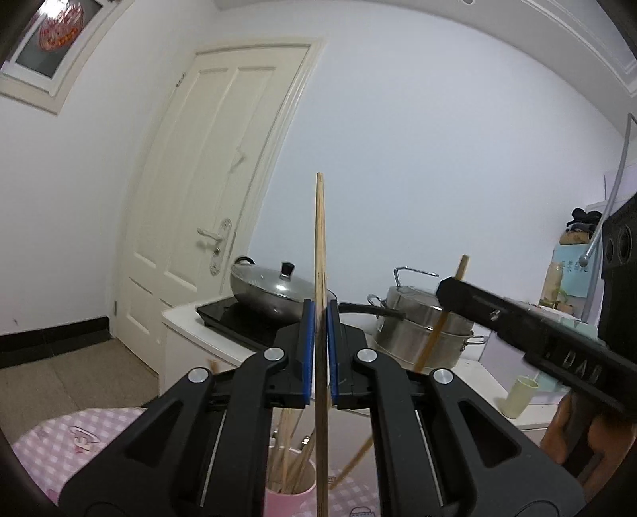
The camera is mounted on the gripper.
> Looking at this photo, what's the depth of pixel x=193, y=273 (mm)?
1043
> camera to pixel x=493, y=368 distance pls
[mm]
697
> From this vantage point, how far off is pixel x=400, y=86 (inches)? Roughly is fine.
35
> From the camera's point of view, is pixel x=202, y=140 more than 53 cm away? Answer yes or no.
yes
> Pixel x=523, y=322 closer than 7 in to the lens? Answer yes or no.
yes
